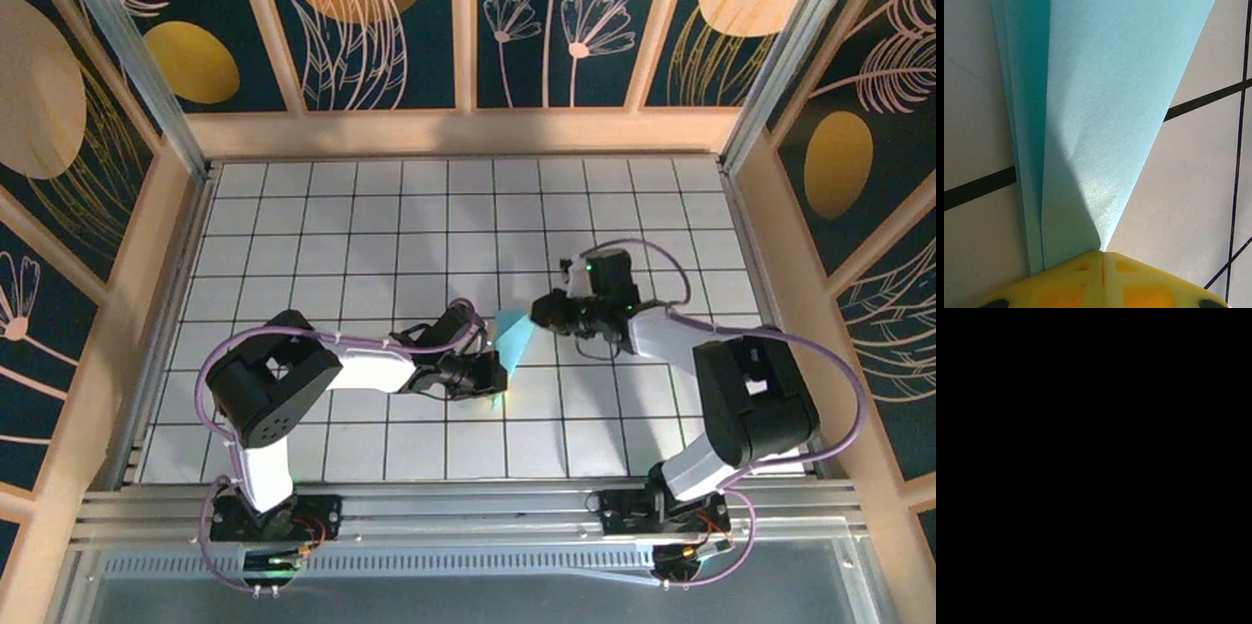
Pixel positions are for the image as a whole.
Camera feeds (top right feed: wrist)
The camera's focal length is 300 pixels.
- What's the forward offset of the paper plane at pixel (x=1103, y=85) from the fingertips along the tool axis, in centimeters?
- Approximately 1.0 cm
